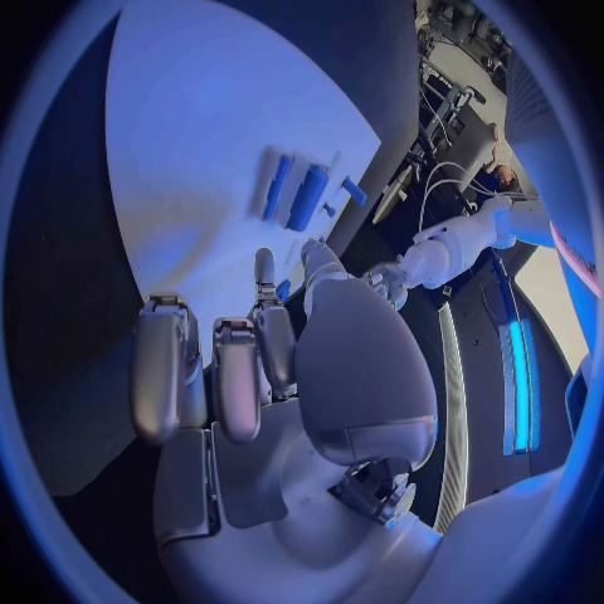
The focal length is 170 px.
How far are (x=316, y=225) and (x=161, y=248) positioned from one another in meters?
0.25

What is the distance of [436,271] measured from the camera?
0.901ft

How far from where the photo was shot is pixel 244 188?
12.3cm

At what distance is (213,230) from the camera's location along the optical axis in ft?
0.42

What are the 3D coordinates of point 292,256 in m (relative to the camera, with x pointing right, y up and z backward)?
(-0.008, 0.067, -0.305)

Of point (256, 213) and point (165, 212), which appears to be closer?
point (165, 212)

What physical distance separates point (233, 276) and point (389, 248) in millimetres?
2716

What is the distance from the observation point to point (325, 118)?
5.01 inches

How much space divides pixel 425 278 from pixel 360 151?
237 millimetres

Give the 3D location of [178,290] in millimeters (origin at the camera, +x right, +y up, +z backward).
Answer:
(-108, 9, -132)

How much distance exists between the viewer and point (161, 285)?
0.370ft

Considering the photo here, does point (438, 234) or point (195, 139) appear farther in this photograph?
point (438, 234)

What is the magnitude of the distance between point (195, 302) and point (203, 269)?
3.9 cm

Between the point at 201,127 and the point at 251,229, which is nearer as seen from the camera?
the point at 201,127

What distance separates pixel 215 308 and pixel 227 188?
0.14 meters

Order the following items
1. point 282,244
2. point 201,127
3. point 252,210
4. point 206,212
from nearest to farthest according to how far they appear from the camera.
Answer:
1. point 201,127
2. point 206,212
3. point 252,210
4. point 282,244

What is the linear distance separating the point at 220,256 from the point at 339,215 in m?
0.30

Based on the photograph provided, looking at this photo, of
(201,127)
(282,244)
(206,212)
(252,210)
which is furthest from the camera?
(282,244)

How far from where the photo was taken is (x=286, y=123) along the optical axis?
0.346ft

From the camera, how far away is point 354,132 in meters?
0.17

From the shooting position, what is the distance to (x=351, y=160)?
0.728 ft

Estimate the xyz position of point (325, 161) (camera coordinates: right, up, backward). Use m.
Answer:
(0.034, 0.136, -0.178)

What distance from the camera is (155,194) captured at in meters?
0.07
